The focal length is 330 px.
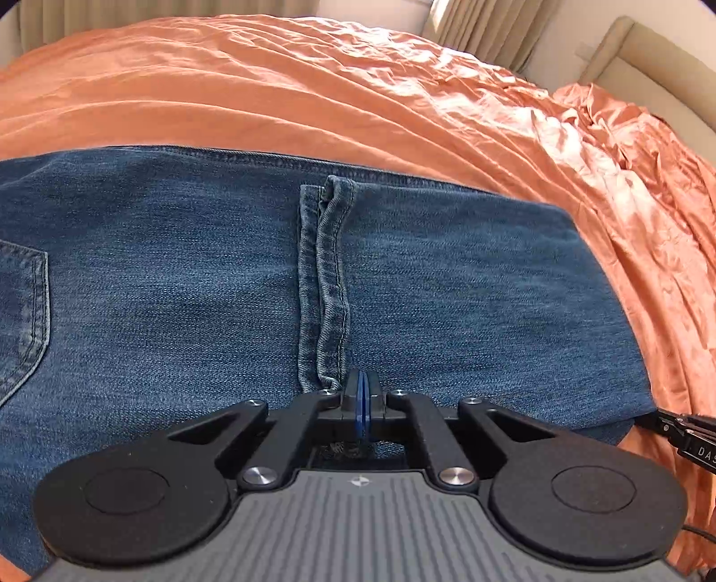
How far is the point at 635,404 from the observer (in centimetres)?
17.1

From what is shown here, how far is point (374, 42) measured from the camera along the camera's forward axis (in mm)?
560

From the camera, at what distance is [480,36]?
3.903ft

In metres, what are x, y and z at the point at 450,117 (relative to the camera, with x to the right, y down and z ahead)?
(0.120, -0.238, 0.379)

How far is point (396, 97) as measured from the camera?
0.364m

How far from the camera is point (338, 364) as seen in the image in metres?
0.150

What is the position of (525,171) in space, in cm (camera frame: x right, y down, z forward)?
(19.7, -15.2, 34.0)

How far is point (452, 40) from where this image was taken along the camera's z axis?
3.910 ft

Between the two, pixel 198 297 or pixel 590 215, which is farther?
pixel 590 215

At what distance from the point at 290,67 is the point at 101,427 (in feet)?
1.404

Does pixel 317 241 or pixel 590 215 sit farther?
pixel 590 215

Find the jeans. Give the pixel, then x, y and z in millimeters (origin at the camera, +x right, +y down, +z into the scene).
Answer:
[179, 278], at (-93, -11, 155)

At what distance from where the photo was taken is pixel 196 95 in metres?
0.252

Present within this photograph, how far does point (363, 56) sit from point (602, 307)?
49.9cm

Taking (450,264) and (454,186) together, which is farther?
(454,186)

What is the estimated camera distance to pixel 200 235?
0.570 feet

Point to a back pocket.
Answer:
(23, 314)

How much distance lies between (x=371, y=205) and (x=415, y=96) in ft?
0.853

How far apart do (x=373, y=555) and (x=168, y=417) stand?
10.8cm
